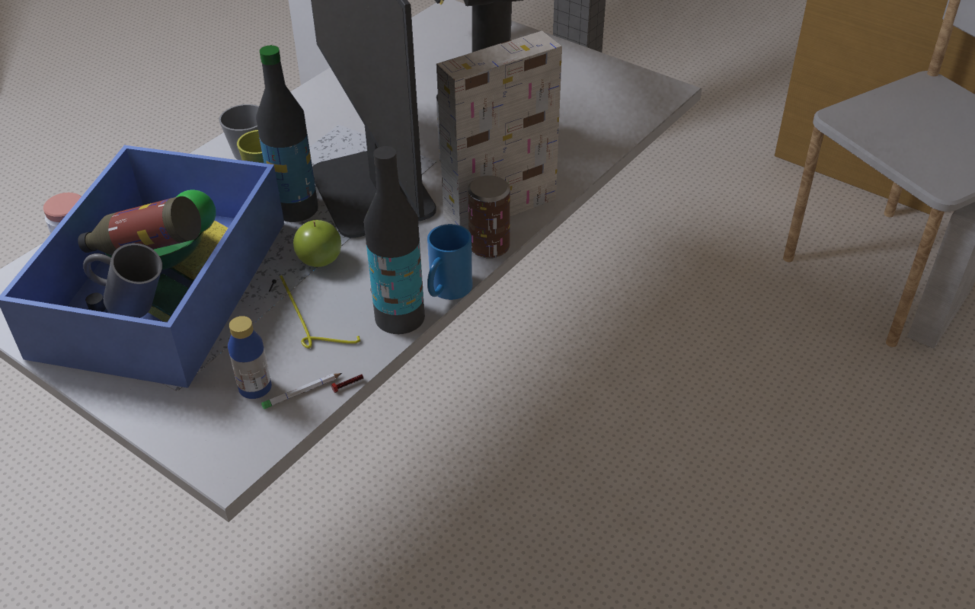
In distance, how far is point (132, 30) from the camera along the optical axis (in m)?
3.90

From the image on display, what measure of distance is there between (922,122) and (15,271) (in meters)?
2.05

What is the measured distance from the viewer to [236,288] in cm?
163.2

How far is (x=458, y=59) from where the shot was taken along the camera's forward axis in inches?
63.11

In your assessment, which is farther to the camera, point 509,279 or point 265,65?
point 509,279

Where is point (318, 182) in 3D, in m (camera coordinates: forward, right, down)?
(1.854, -0.293, -0.212)

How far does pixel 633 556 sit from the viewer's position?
7.363 ft

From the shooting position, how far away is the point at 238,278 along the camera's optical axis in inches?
64.29

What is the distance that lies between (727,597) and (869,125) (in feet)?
3.92

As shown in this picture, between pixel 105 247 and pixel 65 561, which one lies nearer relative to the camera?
pixel 105 247

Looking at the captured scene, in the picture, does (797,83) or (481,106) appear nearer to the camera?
(481,106)

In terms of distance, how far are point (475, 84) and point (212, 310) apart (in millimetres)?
509

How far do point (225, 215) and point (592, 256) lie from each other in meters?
1.36

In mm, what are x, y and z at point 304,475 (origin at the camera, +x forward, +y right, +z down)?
(2408, -412, 385)

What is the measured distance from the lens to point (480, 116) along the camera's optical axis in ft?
5.34

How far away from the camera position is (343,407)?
1.50 metres

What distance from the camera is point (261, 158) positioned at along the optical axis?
177.9 centimetres
